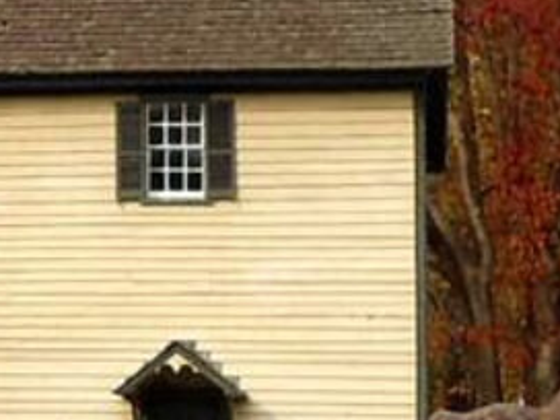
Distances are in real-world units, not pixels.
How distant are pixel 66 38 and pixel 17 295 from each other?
7.98 ft

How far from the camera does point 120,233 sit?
28279 mm

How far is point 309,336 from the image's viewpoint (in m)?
28.0

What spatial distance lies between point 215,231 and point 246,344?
41.9 inches

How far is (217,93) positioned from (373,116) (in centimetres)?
142

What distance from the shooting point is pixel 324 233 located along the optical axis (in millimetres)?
28001

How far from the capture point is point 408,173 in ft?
91.4

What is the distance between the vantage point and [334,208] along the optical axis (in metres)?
28.0

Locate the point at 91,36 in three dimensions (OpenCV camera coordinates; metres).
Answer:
(-1.74, -1.61, 28.59)

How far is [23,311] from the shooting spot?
2842 centimetres

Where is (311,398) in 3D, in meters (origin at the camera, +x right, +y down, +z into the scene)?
(0.27, 1.68, 27.89)

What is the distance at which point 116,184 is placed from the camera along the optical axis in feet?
92.8

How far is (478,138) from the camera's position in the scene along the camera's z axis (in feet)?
126

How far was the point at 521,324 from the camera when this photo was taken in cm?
3843

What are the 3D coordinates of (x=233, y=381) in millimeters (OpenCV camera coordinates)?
(-424, 1542, 27892)
